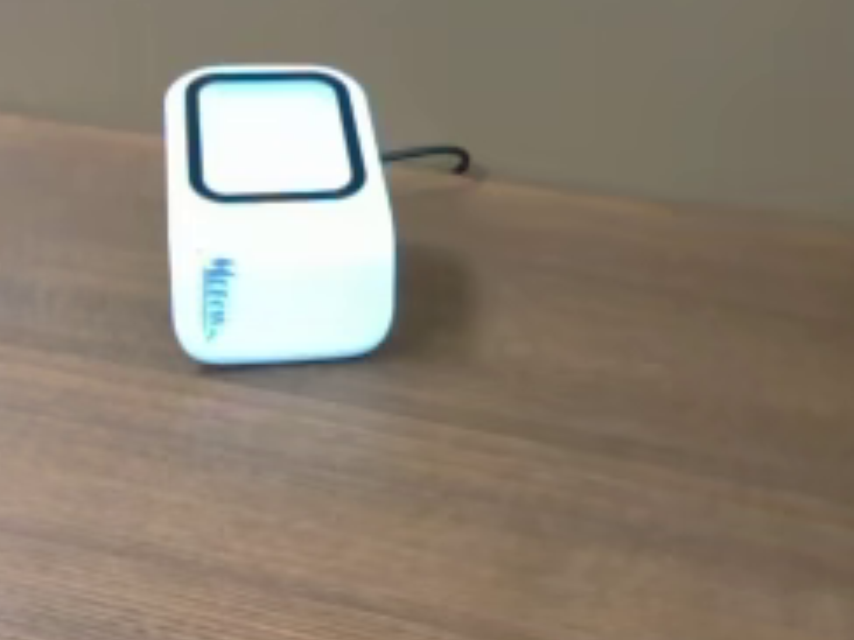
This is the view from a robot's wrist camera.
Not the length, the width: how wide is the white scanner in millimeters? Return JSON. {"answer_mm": 88}
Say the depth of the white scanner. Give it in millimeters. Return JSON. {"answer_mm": 449}
